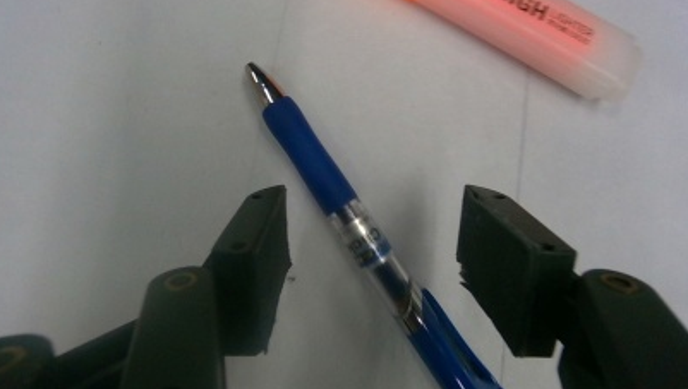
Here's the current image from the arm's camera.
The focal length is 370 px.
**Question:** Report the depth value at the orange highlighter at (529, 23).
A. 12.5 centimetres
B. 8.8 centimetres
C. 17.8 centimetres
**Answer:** A.

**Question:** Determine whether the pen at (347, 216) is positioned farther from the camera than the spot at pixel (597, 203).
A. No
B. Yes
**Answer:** A.

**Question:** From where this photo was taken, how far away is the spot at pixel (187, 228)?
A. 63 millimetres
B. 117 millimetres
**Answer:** B.

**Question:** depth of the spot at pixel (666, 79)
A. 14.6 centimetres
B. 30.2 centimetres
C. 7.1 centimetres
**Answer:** A.

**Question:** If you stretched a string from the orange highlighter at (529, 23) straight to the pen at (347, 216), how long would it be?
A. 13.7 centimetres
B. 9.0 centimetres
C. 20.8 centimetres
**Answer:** B.

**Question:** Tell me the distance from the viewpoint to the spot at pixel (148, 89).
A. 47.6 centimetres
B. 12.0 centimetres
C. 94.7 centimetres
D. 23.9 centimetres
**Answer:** B.

